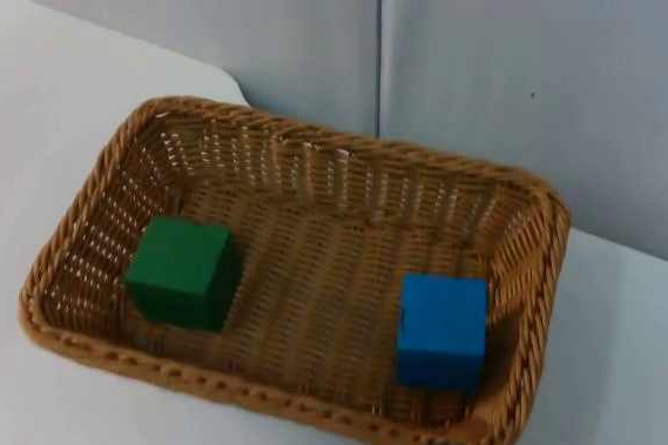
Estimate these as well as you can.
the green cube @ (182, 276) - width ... 6.7cm.
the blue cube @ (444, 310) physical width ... 4.7cm.
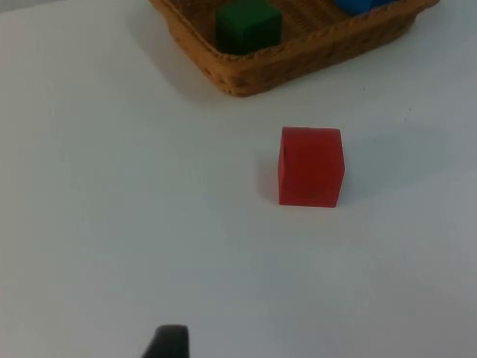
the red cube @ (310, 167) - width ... 5.2cm.
